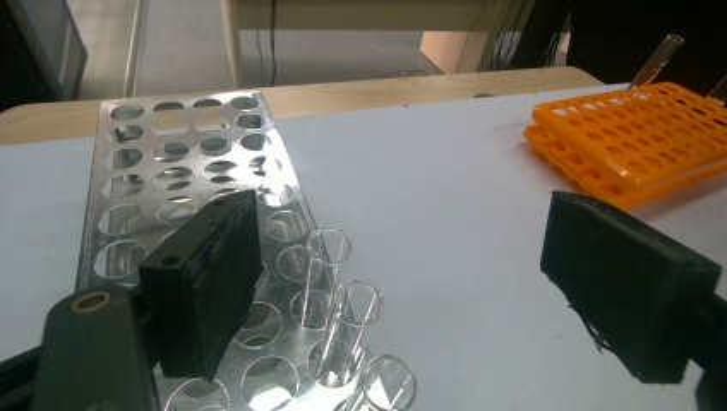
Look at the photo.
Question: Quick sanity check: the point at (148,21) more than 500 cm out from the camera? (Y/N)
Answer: N

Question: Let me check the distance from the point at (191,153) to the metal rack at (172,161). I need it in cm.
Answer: ~1.2 cm

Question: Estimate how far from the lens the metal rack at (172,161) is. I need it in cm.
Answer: ~20.3 cm

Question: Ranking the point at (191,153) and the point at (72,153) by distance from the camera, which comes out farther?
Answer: the point at (72,153)

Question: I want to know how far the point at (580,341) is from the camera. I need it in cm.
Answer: ~24.0 cm

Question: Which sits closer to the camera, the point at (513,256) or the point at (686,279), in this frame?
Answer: the point at (686,279)

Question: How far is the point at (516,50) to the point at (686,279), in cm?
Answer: ~161.3 cm

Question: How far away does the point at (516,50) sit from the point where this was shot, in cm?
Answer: ~144.8 cm

